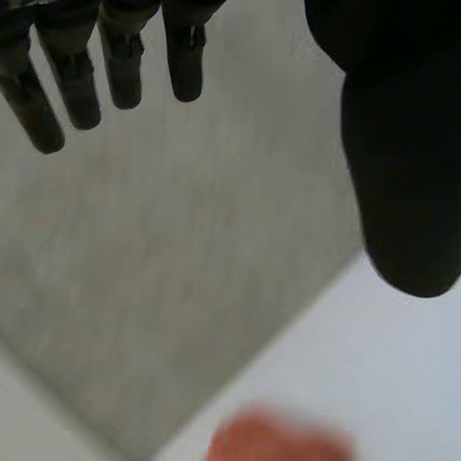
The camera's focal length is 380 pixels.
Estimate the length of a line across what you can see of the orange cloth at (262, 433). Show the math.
True span ≈ 12.8 cm
Opposite edges: (214, 433), (345, 433)
Span in pixels = 345 − 214 = 131 px
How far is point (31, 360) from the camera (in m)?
0.578
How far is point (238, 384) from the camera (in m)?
0.569
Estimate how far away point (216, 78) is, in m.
0.600
